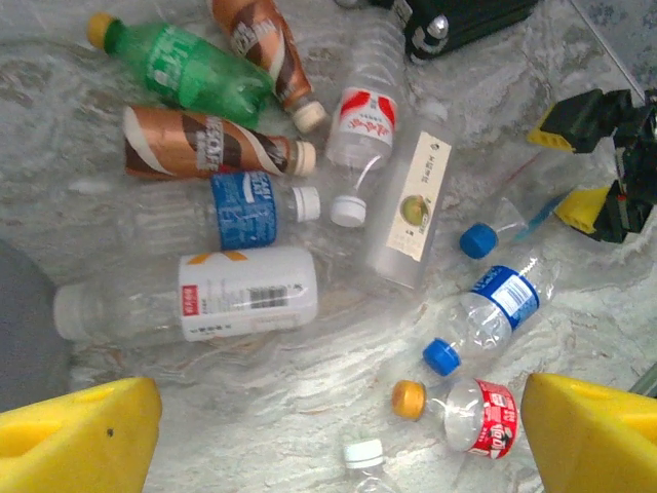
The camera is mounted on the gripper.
Along the camera's viewing axis, the spot at x=71, y=413 is 72 mm out.
Between the blue label at pixel x=243, y=211 and the wide white label at pixel x=247, y=294, the distance is 66 mm.
The camera is separated from the wide white label at pixel x=247, y=294 by 292 mm.
